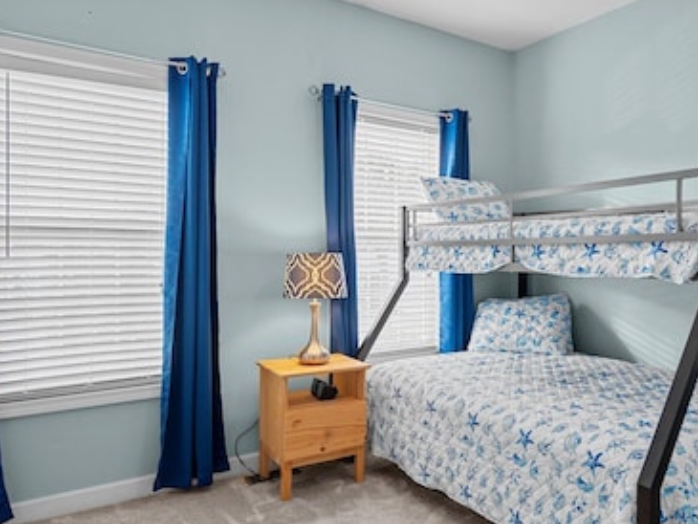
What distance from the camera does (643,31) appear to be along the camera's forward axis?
10.4 ft

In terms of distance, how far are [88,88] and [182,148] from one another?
48cm

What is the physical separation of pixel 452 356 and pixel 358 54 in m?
1.91

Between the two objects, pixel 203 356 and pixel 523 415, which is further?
pixel 203 356

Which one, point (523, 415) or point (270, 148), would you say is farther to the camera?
point (270, 148)

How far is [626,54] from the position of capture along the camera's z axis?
327 centimetres

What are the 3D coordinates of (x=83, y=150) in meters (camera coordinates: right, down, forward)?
(-1.20, -0.52, 2.93)

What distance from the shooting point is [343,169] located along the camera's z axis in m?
3.39

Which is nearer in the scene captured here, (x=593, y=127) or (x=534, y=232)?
(x=534, y=232)

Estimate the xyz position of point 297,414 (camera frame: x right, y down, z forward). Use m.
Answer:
(-0.23, 0.73, 2.89)

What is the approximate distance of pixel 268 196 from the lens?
3.31m

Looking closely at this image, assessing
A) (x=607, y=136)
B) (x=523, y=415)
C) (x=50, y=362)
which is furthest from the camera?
(x=607, y=136)

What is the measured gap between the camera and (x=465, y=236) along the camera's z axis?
3.01 metres

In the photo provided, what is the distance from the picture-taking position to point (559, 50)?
3.77 m

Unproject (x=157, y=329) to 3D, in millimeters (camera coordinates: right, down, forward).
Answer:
(-917, 334, 3072)

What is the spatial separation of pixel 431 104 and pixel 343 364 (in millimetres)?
1852

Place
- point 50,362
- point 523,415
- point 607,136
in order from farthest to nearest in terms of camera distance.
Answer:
point 607,136 > point 50,362 > point 523,415

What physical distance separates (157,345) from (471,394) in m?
1.57

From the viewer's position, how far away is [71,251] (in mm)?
2906

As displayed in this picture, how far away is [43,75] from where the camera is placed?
2.85 meters

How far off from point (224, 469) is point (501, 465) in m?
1.54

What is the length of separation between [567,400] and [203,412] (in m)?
1.75

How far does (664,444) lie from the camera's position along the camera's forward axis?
1.66m
